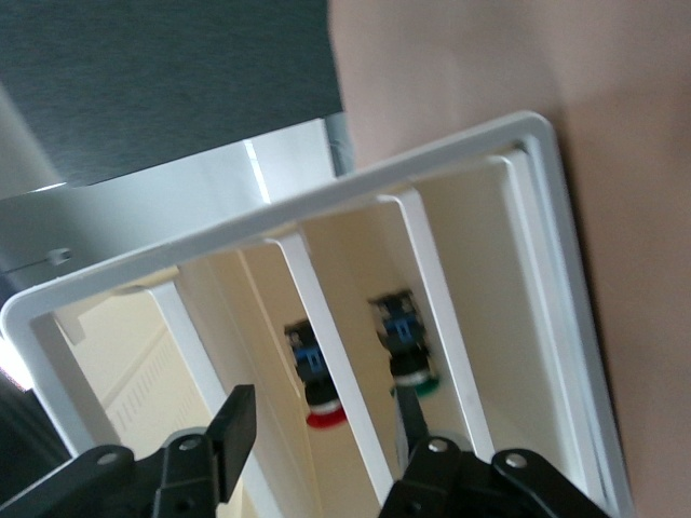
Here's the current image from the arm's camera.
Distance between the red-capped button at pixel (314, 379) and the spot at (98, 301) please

Approximately 14.9 cm.

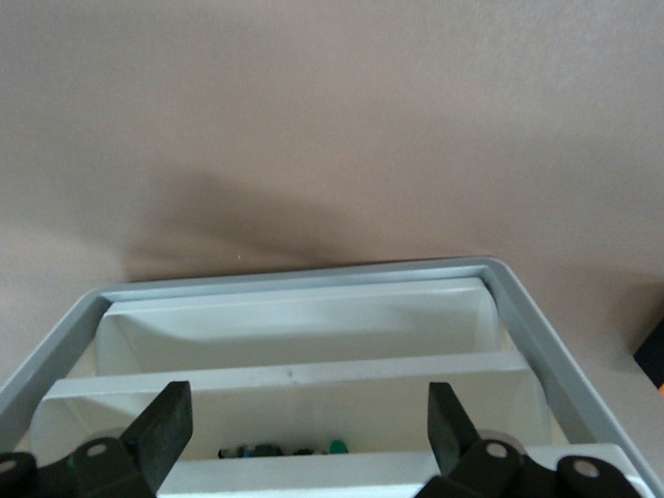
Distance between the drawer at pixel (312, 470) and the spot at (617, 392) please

Approximately 30.2 cm.

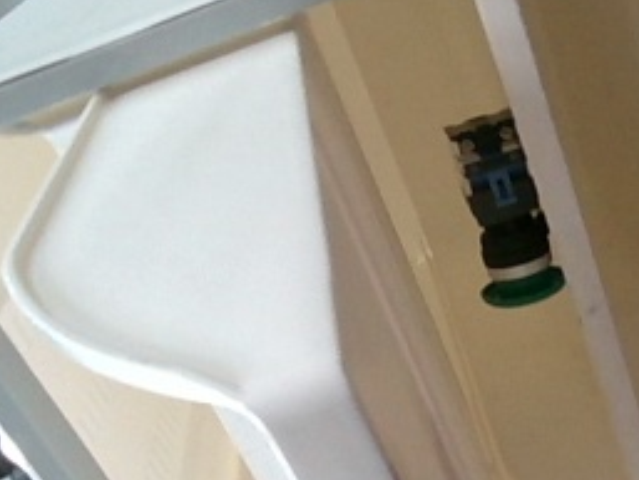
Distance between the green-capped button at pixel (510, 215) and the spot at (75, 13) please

Approximately 18.0 cm.

